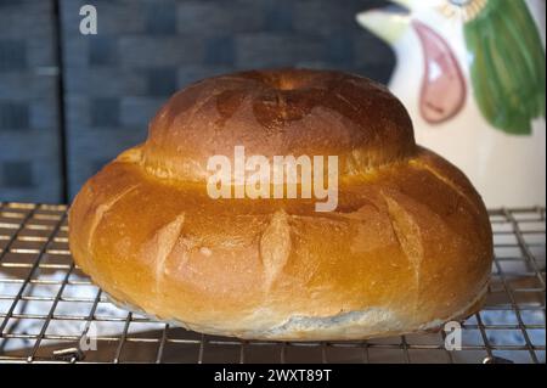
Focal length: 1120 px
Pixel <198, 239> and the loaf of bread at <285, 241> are 4.5 centimetres apart.
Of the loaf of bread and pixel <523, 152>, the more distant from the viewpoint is pixel <523, 152>.
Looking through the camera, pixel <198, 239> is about 57.4 centimetres away.
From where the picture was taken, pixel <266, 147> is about 59.0 centimetres away.
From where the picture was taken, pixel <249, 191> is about 59.0 centimetres away.
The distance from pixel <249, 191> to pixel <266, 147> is 2.5 centimetres.
